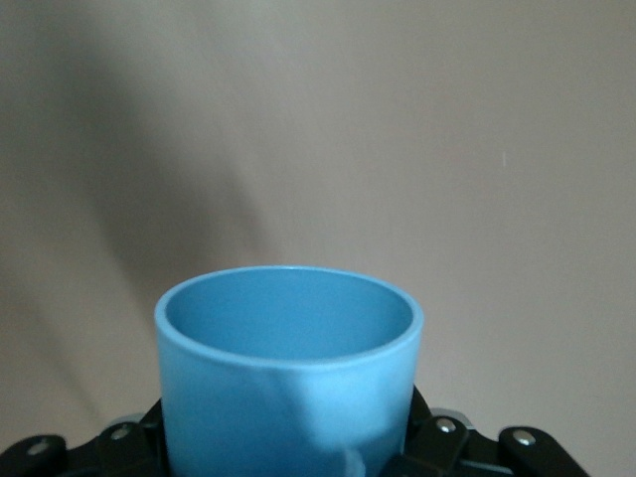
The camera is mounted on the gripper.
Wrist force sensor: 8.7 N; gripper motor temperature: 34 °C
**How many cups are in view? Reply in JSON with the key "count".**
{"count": 1}

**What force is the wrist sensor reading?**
It reads 8.7 N.

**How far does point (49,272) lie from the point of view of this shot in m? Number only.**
0.26

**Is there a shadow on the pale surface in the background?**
Yes, there is a dark, blurry shadow on the left side.

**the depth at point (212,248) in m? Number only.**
0.28

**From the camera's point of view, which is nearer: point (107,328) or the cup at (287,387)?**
cup at (287,387)

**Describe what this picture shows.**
A light blue cup sits between black gripper parts with metal screws, in front of a plain greyish-beige surface with a soft shadow on it.

